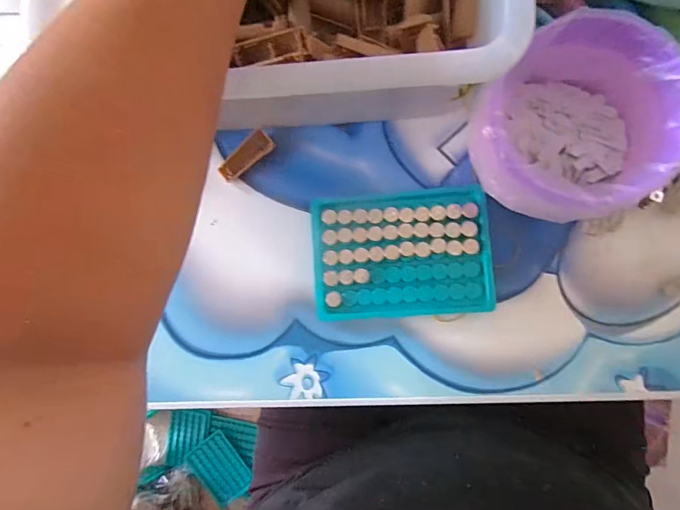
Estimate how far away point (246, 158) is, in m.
0.324
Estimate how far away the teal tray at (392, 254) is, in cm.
30.5
